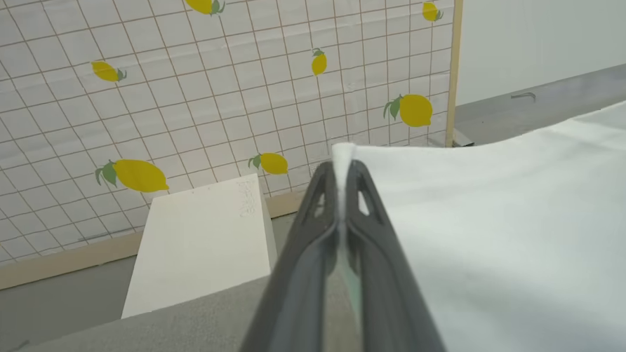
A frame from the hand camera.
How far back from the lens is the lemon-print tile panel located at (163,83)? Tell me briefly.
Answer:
About 593mm from the camera.
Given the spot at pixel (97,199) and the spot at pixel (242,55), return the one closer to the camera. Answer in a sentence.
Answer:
The spot at pixel (242,55) is closest.
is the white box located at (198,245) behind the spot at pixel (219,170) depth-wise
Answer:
no
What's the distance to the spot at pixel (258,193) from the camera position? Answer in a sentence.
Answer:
I'd estimate 691mm.
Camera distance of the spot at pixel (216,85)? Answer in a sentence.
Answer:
I'd estimate 616mm.
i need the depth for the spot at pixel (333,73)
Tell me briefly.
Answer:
Around 650mm.
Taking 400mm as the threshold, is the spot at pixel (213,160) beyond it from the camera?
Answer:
yes
